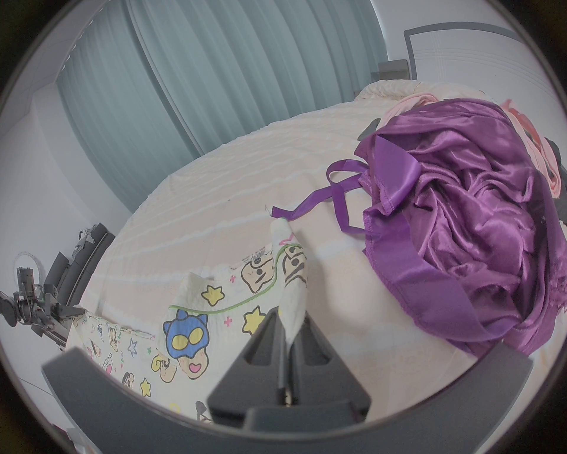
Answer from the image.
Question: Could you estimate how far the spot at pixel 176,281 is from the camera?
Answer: 6.7 inches

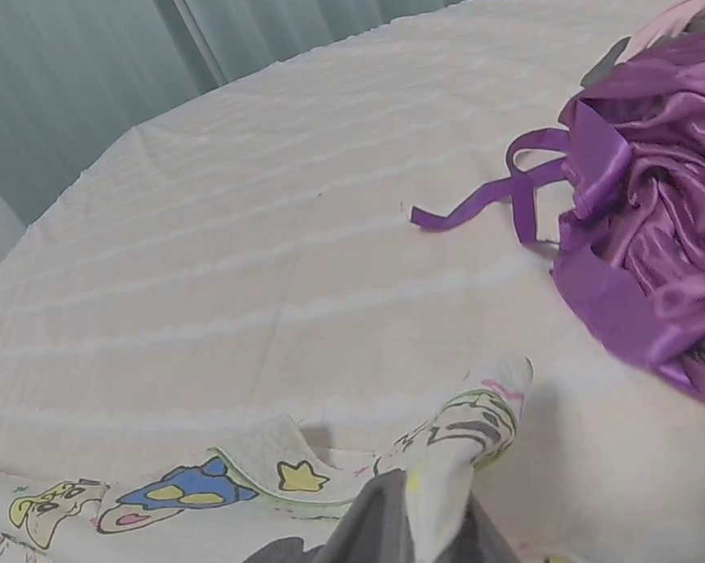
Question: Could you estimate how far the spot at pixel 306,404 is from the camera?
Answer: 8.7 inches

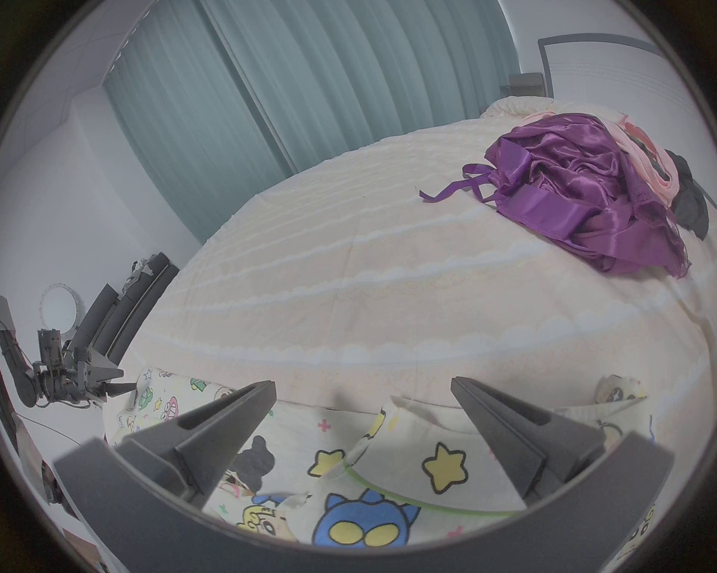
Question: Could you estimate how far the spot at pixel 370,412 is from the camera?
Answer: 3.9 inches

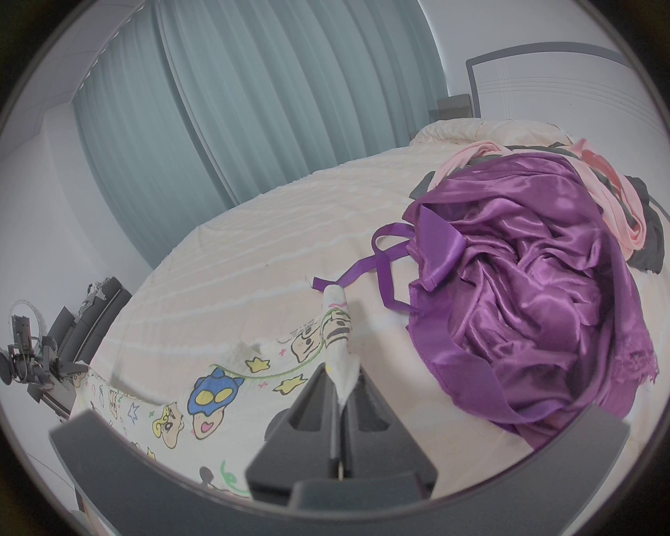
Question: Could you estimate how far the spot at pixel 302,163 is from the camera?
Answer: 44.0 inches

